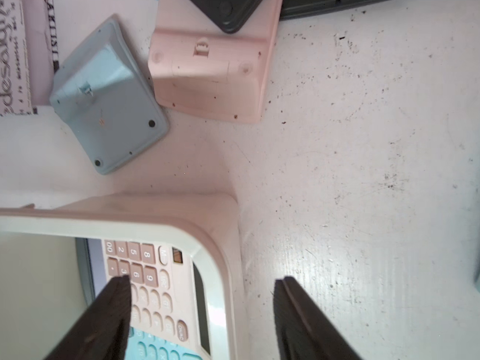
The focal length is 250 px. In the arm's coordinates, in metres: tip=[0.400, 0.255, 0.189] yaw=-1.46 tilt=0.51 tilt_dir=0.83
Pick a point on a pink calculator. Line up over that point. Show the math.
Pink calculator: at (149, 274)
Going straight down, the gripper lands at: (266, 188)
Error right in the image: about -0.100 m
Error up in the image: about -0.072 m
Image right, in the arm's axes = (cos(yaw), sin(yaw)) = (cos(-1.46), sin(-1.46)) = (0.111, -0.994)
Image up, in the arm's axes = (-sin(yaw), cos(yaw)) = (0.994, 0.111)
Move = error right * image right + error up * image up = -0.100 * (0.111, -0.994) + (-0.072) * (0.994, 0.111) = (-0.083, 0.091) m
New position = tip + move = (0.400, 0.255) + (-0.083, 0.091) = (0.317, 0.346) m
Distance to move = sqrt((-0.083)^2 + 0.091^2) = 0.123 m
Already lined up (within 0.02 m)? 0.123 >= 0.02, so no
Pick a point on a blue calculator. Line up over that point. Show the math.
Blue calculator: at (109, 99)
Going straight down, the gripper lands at: (266, 188)
Error right in the image: about -0.179 m
Error up in the image: about 0.088 m
Image right, in the arm's axes = (cos(yaw), sin(yaw)) = (cos(-1.46), sin(-1.46)) = (0.111, -0.994)
Image up, in the arm's axes = (-sin(yaw), cos(yaw)) = (0.994, 0.111)
Move = error right * image right + error up * image up = -0.179 * (0.111, -0.994) + 0.088 * (0.994, 0.111) = (0.068, 0.188) m
New position = tip + move = (0.400, 0.255) + (0.068, 0.188) = (0.468, 0.443) m
Distance to move = sqrt(0.068^2 + 0.188^2) = 0.200 m
Already lined up (within 0.02 m)? 0.200 >= 0.02, so no
